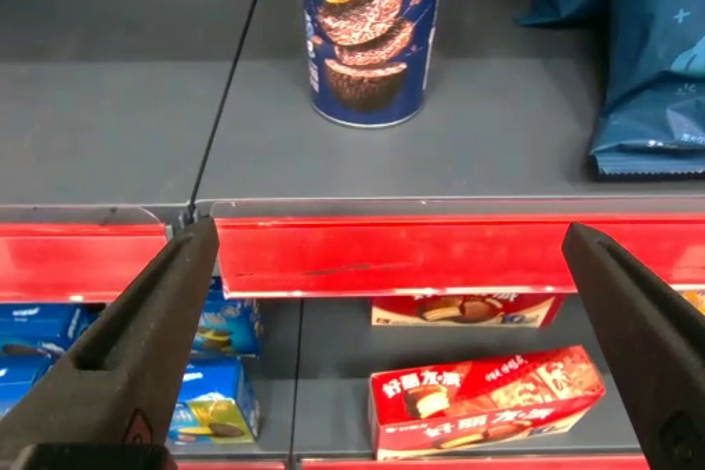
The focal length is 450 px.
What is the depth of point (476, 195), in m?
0.212
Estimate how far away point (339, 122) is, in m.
0.243
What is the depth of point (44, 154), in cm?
22.7
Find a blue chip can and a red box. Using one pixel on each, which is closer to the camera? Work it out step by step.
Blue chip can: pixel (371, 35), depth ≈ 21.0 cm
Red box: pixel (444, 407), depth ≈ 46.5 cm
Compare the depths: 21.0 < 46.5
Closer: blue chip can
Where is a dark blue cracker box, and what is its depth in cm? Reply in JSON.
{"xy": [217, 405], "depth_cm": 46.6}
